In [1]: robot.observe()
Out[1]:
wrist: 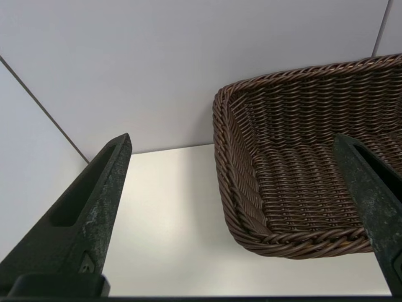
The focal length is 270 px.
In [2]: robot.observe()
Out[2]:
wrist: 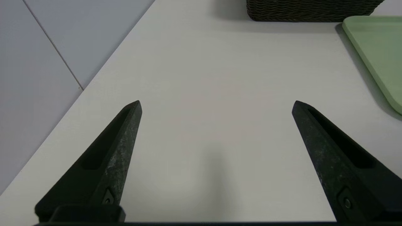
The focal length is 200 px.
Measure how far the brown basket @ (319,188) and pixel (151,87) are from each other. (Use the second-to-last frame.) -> 22.7 cm
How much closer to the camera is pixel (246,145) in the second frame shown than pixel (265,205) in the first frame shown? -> 6.6 cm
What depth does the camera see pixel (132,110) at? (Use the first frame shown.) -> 35.0 cm
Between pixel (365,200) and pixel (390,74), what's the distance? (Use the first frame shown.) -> 26.9 cm
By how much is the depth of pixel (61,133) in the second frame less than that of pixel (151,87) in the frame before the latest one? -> 5.7 cm
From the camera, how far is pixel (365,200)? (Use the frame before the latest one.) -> 9.1 cm
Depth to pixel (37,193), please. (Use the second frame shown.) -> 21.4 cm
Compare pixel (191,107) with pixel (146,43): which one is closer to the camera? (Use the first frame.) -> pixel (146,43)
